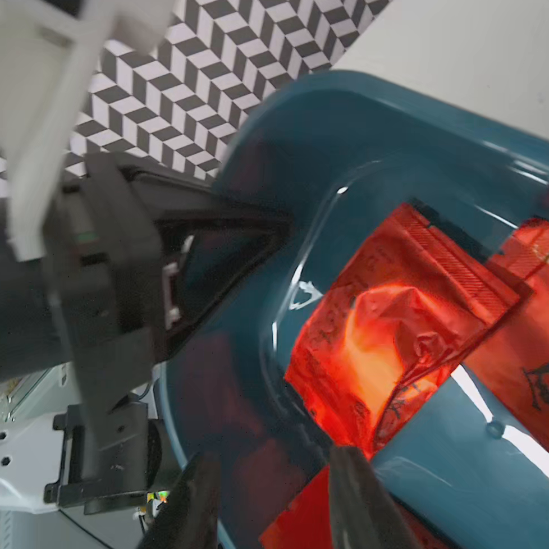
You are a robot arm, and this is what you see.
For alignment with the flatter blue tray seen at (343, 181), is a rightward move of the end effector required? (Y/N)
Y

Robot self-check: advance 6 centimetres in gripper direction; still short of the flatter blue tray? (Y/N)
Y

Up-down offset from the TCP line to the flatter blue tray, per the wrist camera in cm? Positive means down.
-3.3

